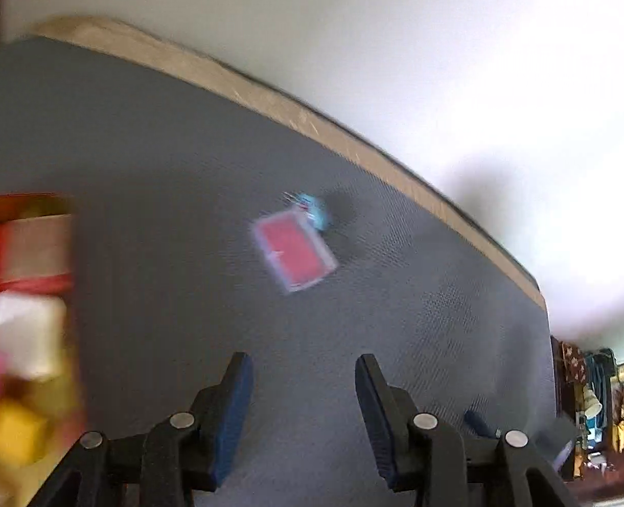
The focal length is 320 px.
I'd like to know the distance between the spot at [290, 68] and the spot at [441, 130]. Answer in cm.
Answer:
approximately 24cm
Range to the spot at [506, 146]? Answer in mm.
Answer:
approximately 404mm
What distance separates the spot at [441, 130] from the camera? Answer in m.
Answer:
approximately 0.42m
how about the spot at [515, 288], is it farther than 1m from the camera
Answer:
no
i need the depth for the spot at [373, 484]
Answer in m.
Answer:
approximately 0.21m
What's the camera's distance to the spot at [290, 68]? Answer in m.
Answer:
approximately 0.39m
